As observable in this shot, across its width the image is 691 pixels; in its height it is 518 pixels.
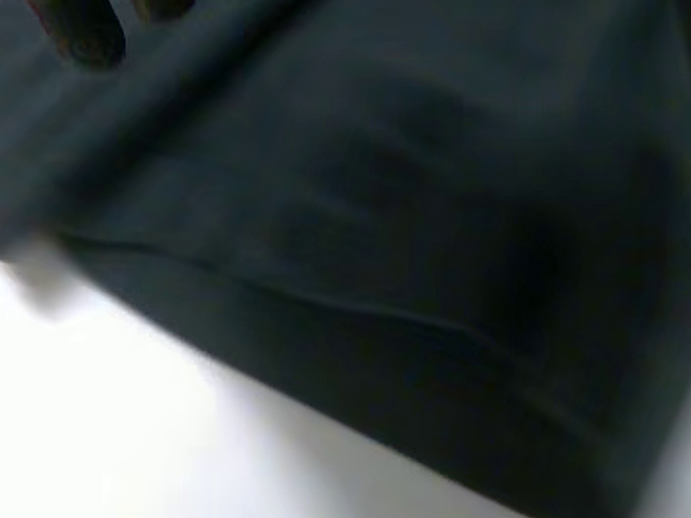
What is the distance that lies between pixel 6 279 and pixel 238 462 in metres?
0.136

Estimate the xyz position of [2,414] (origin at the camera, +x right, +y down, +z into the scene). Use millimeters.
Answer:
(-115, 52, 267)

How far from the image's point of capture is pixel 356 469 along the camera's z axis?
0.216m

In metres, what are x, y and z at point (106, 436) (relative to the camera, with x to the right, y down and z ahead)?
(-0.074, 0.055, 0.247)

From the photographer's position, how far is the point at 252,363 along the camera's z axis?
24.1cm

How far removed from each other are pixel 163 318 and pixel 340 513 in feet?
0.303

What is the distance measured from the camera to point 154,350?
260 millimetres

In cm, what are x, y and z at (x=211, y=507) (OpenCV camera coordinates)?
(-3.8, 7.0, 22.4)

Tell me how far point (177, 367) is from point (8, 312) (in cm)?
8.3

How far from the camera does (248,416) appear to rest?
0.773ft

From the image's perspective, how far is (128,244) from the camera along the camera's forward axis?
0.921 ft

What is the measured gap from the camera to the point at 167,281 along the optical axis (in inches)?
10.46

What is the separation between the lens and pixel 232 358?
9.66 inches

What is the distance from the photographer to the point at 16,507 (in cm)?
24.7

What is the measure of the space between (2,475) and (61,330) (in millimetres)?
51

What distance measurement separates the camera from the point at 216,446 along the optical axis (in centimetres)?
23.2

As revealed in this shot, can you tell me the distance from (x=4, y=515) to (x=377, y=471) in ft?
0.396
